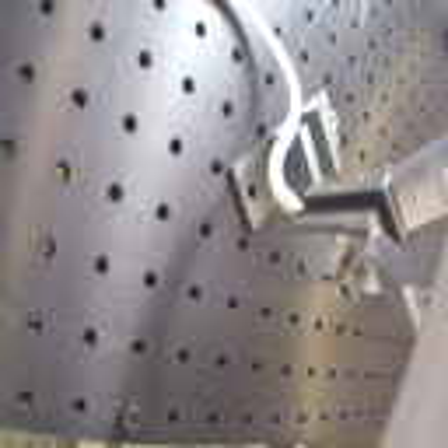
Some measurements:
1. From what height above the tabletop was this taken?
15.6 cm.
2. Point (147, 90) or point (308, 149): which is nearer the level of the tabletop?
Point (147, 90).
